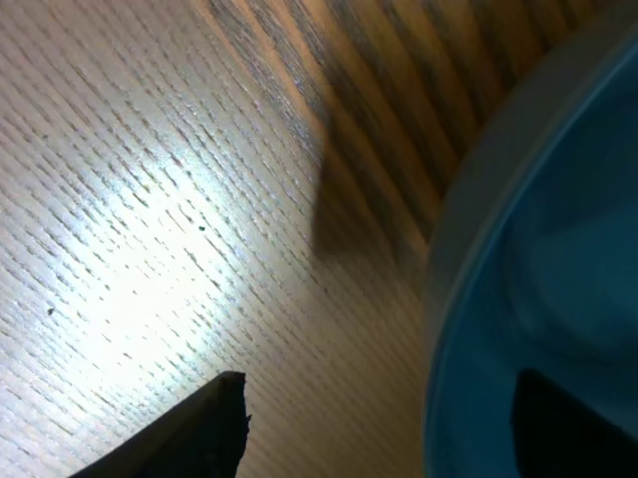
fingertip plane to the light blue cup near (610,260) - 44 mm
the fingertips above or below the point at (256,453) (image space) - Above
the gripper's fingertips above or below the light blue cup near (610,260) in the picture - Below
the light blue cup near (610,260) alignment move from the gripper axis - Right 74 mm, up 9 mm
